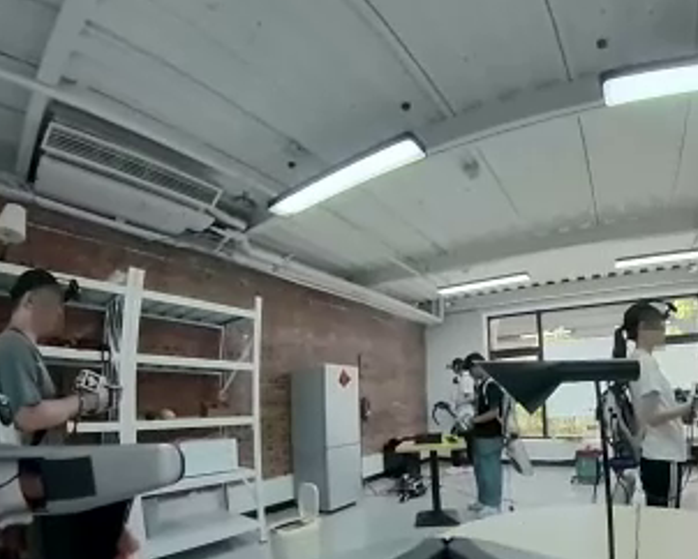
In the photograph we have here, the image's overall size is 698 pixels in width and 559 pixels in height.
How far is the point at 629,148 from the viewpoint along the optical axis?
193.2 cm

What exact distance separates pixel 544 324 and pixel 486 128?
3838 mm

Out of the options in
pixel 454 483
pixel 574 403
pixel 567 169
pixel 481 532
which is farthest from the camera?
pixel 574 403

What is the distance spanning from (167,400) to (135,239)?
4.312 feet

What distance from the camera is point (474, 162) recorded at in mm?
2447

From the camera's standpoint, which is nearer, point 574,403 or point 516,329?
point 574,403

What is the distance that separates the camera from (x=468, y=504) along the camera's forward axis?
264.2 cm

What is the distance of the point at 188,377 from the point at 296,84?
2294 millimetres

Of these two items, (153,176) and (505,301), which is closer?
(153,176)

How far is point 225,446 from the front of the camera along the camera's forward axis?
2345mm

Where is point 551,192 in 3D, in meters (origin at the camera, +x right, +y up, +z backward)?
(1.615, 0.800, -2.622)

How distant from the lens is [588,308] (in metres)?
4.27

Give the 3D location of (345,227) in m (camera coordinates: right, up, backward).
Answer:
(-0.039, 0.500, -3.490)

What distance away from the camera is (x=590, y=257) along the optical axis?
11.874 feet

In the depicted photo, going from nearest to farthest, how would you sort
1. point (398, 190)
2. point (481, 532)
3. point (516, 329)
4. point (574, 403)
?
point (481, 532)
point (398, 190)
point (574, 403)
point (516, 329)

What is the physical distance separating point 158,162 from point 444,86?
1.86 meters

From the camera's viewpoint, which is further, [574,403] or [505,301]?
[505,301]

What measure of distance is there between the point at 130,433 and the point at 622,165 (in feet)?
12.19

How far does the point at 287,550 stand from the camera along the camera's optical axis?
60.14 inches

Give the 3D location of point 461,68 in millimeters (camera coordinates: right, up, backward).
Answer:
(516, 1134, -1720)

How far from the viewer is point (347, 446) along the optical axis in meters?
3.16

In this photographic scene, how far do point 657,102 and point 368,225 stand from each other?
100.28 inches

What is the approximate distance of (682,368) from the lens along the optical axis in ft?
10.48
